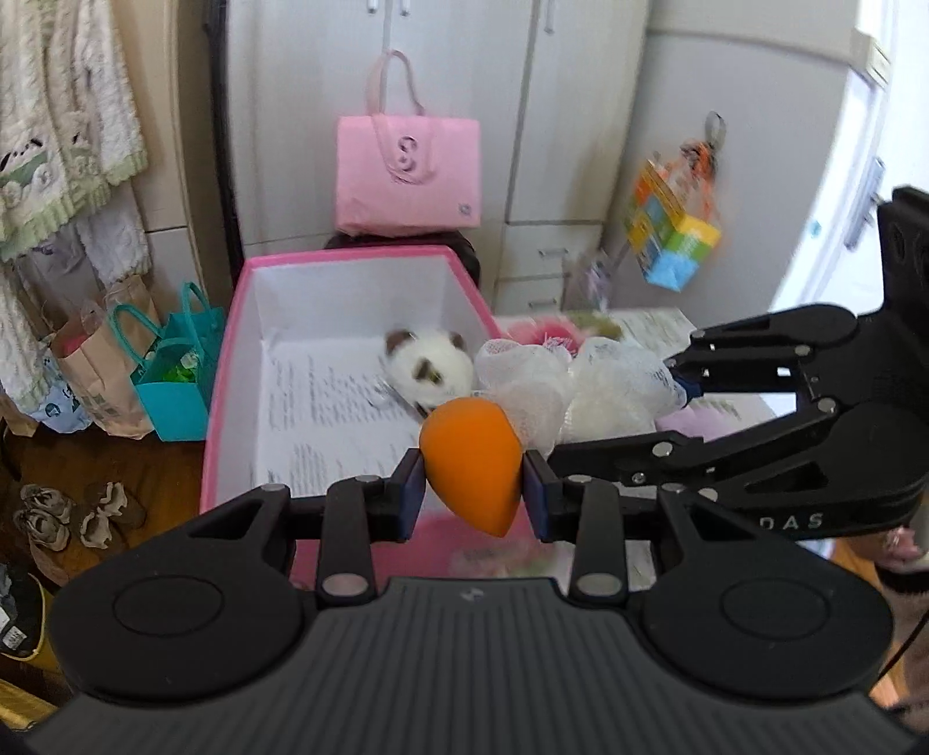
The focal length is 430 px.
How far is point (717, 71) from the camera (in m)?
0.72
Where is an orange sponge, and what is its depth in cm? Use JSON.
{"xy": [469, 444], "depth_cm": 14.1}
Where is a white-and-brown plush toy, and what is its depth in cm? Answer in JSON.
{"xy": [430, 368], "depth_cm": 34.7}
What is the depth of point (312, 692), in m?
0.04
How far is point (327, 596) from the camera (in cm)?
5.7
